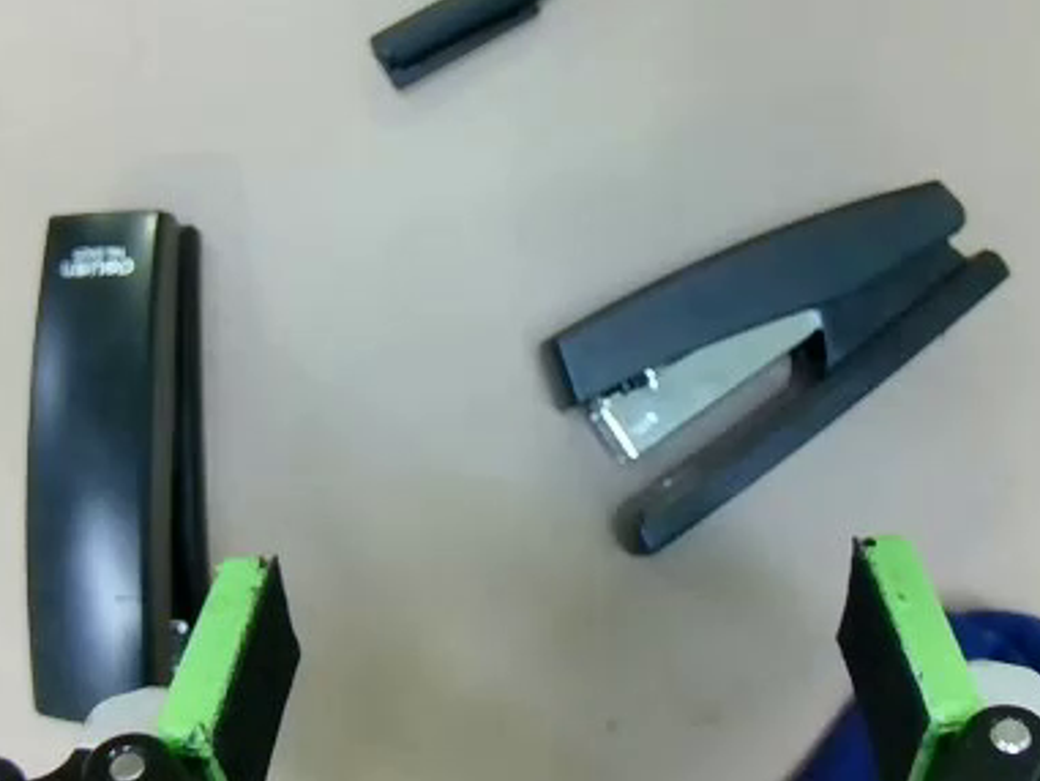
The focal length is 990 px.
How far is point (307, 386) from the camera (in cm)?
24.2
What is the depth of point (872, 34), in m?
0.270
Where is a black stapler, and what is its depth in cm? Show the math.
Position in the image: (839, 293)
Edge pixels: (716, 255), (829, 425)
Apparent span = √((829 - 716)² + (425 - 255)²) = 204 px
Actual span ≈ 5.0 cm
Distance = focal length × actual span / apparent span = 990 × 5.0 / 204 = 24.3 cm
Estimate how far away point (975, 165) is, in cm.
27.0
